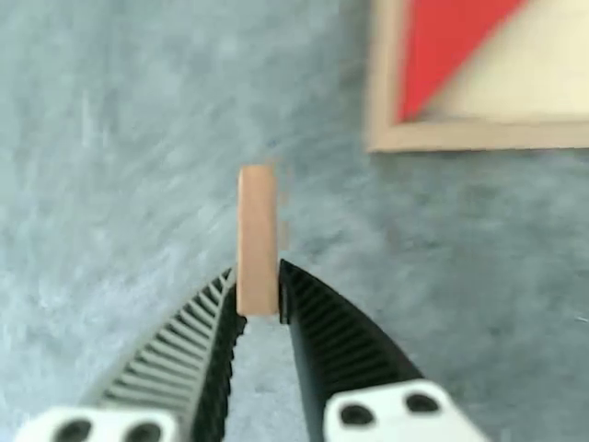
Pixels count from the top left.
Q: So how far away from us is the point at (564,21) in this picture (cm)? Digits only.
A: 16.1
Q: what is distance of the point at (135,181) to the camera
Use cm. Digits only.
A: 18.4
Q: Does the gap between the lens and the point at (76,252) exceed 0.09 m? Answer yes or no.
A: yes
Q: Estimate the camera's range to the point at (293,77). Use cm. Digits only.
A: 17.1
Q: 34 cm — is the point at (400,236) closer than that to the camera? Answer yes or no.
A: yes
